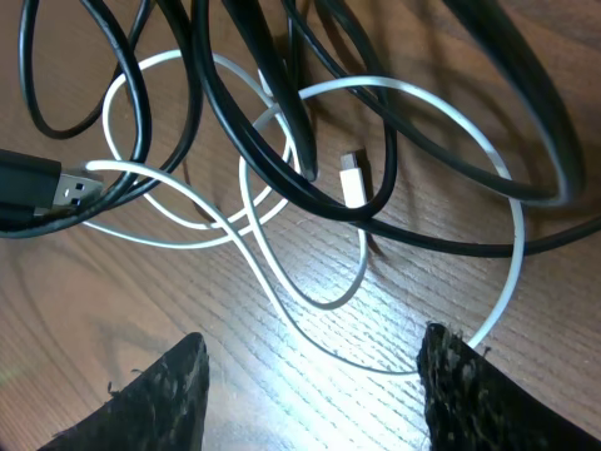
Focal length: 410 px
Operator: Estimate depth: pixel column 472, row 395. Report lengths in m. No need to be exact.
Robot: 0.07
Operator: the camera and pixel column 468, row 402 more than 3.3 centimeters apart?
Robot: yes
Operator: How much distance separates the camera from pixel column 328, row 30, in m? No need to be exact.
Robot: 0.18
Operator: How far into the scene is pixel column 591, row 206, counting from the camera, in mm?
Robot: 141
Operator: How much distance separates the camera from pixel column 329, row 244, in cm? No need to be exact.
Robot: 19
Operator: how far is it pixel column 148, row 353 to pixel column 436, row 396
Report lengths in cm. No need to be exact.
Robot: 20
